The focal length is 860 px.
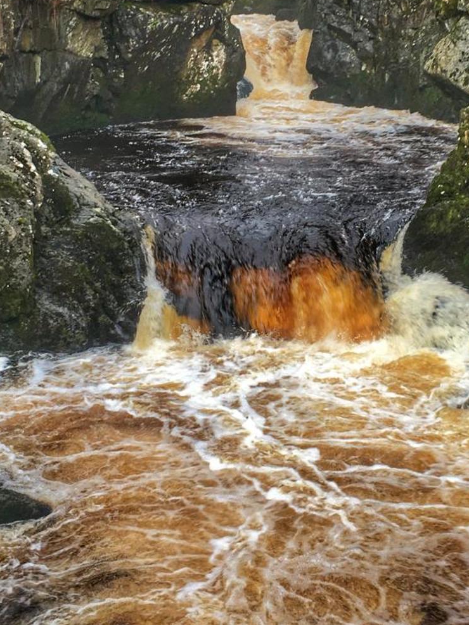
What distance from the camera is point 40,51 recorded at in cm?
1231

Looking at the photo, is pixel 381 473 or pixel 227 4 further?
pixel 227 4

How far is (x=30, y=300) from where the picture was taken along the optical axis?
8.68 meters

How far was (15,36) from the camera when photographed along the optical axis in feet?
38.1

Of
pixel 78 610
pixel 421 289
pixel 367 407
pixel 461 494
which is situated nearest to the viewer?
pixel 78 610

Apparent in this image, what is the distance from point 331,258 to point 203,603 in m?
5.05

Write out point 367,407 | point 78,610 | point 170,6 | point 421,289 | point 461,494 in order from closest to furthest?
point 78,610 → point 461,494 → point 367,407 → point 421,289 → point 170,6

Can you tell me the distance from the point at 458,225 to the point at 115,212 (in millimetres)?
3793

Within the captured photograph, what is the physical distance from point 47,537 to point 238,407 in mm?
2294

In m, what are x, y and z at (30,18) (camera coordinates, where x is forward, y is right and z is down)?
(11.93, -2.87, -4.15)

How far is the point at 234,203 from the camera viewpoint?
34.1 ft

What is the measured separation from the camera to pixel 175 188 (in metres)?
10.9

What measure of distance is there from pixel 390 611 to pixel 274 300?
15.1 ft

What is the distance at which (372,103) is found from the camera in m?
16.1

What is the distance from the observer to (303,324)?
357 inches

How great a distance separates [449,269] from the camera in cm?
894

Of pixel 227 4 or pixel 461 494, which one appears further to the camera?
pixel 227 4

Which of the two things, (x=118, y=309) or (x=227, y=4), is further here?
(x=227, y=4)

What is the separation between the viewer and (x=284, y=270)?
932cm

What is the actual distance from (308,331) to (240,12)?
14.9 meters

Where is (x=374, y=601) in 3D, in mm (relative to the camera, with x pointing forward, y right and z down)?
(5076, 812, 1656)

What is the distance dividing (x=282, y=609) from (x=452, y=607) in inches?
38.2

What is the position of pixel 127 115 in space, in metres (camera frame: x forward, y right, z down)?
(14.85, -1.87, -3.46)
